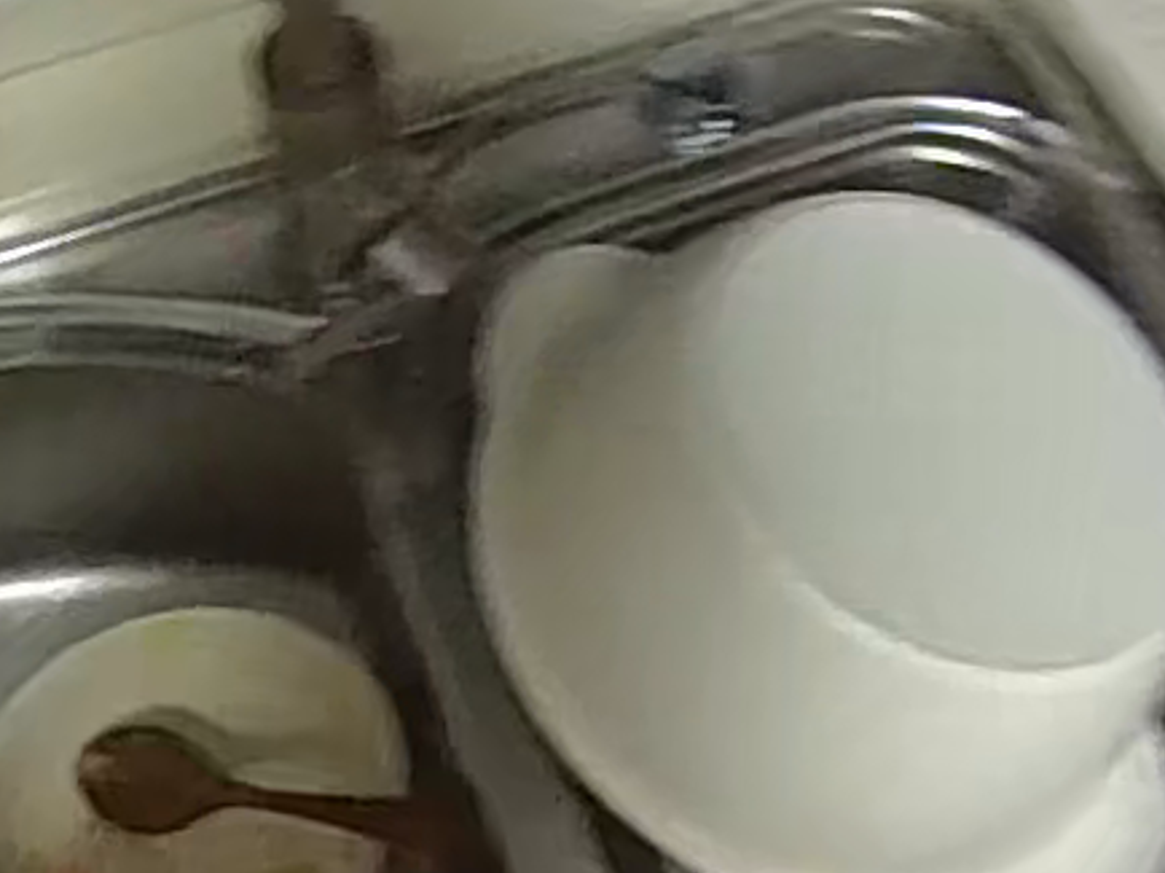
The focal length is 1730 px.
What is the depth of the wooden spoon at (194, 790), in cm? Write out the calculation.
Edge pixels: (77, 778), (441, 809)
Physical size parallel to the image plane ~ 14.0 cm
Size in pixels = sqrt((441 - 77)**2 + (809 - 778)**2) = 365 px
Depth = focal length * physical size / size in pixels = 1730 * 14.0 / 365 = 66.4 cm
